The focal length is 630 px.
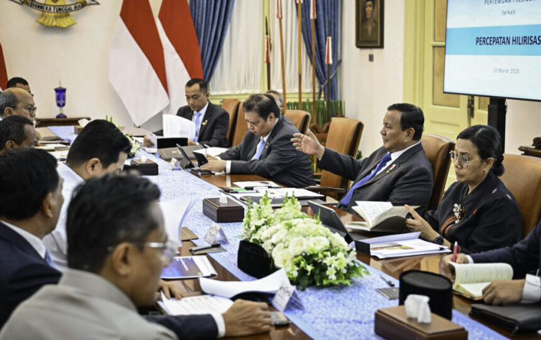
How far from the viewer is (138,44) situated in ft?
25.5

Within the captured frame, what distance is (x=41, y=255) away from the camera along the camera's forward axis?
1.80 m

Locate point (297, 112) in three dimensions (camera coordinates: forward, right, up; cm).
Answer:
(505, 21, 46)

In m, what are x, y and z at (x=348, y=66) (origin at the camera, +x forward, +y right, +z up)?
(8.25, 1.02, 1.35)

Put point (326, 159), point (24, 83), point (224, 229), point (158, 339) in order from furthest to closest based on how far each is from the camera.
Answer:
point (24, 83) > point (326, 159) > point (224, 229) > point (158, 339)

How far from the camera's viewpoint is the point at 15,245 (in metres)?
1.70

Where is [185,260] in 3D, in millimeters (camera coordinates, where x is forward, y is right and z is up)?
(2312, -313, -332)

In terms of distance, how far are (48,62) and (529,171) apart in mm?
6249

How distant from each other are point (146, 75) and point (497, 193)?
597 cm

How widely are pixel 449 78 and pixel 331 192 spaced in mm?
1809

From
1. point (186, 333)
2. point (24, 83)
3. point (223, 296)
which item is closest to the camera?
point (186, 333)

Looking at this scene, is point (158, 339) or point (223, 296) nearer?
point (158, 339)

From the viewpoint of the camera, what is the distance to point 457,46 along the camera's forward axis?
5203 millimetres

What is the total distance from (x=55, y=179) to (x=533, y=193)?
6.26ft

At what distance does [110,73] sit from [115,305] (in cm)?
696

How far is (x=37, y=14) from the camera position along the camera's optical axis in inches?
290

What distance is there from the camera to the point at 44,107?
7.57 metres

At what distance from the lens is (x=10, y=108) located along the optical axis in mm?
4527

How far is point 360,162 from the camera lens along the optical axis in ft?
13.3

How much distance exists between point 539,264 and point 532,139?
10.7 ft

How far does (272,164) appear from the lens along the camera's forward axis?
14.2 ft
